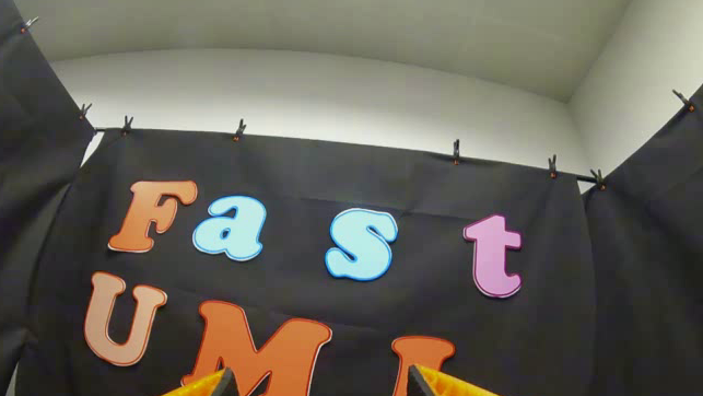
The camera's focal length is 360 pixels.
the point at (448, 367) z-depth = 2.5 feet
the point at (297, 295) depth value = 2.9 feet
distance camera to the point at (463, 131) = 7.9 feet
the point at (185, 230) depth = 3.3 feet
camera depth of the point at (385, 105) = 8.2 feet
